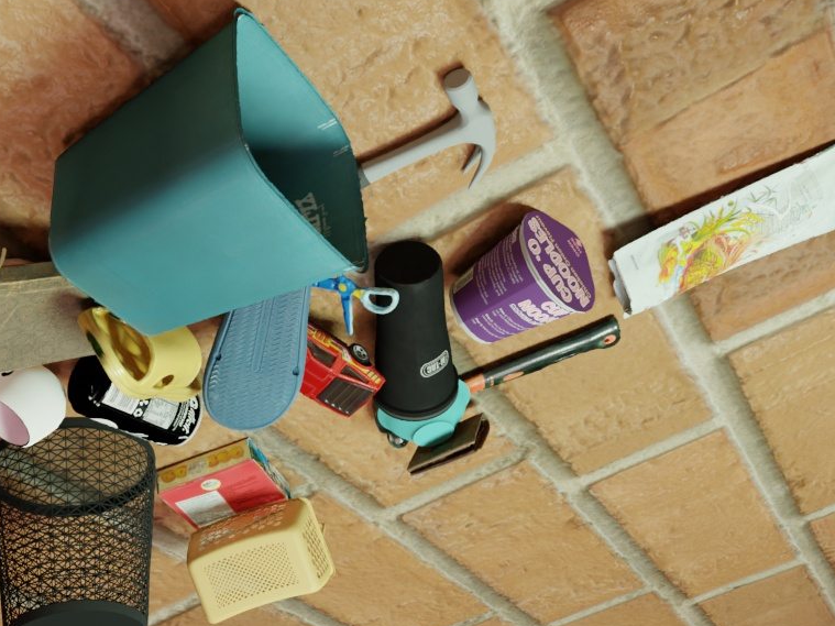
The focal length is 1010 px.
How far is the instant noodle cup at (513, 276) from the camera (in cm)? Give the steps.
Edge pixels: (450, 297), (586, 252)
Physical size parallel to the image plane: about 15.9 cm
Size in pixels = sqrt((586 - 450)^2 + (297 - 252)^2) = 143 px
Distance = focal length * physical size / size in pixels = 1010 * 15.9 / 143 = 112.3 cm
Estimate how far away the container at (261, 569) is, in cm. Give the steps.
Edge pixels: (192, 579), (324, 536)
Physical size parallel to the image plane: about 19.4 cm
Size in pixels = sqrt((324 - 192)^2 + (579 - 536)^2) = 139 px
Distance = focal length * physical size / size in pixels = 1010 * 19.4 / 139 = 141.0 cm
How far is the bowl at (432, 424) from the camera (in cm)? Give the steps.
Edge pixels: (378, 426), (471, 394)
Physical size parallel to the image plane: about 12.4 cm
Size in pixels = sqrt((471 - 378)^2 + (426 - 394)^2) = 98 px
Distance = focal length * physical size / size in pixels = 1010 * 12.4 / 98 = 127.8 cm
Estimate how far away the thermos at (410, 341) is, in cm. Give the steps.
Edge pixels: (416, 240), (416, 420)
Physical size parallel to the image plane: about 20.4 cm
Size in pixels = 420 - 240 = 180 px
Distance = focal length * physical size / size in pixels = 1010 * 20.4 / 180 = 114.5 cm
